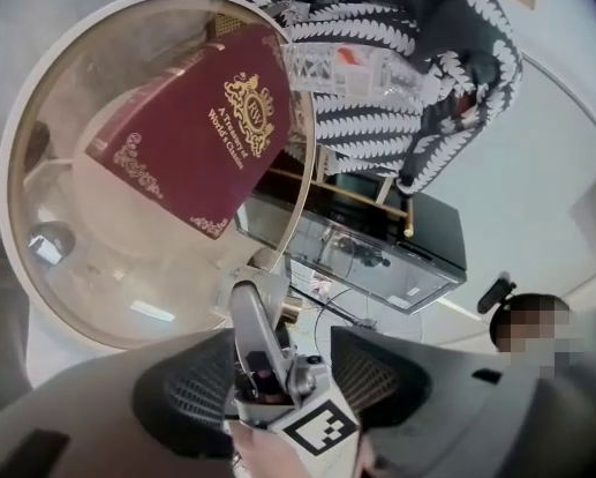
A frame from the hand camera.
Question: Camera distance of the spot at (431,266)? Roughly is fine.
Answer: 494 mm

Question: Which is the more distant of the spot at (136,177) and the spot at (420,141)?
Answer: the spot at (420,141)

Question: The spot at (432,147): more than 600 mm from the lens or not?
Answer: no

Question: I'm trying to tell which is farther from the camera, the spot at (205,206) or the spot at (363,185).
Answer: the spot at (363,185)

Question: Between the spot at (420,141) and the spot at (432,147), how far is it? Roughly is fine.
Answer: 40 mm

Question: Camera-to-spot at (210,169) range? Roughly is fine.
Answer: 154 mm

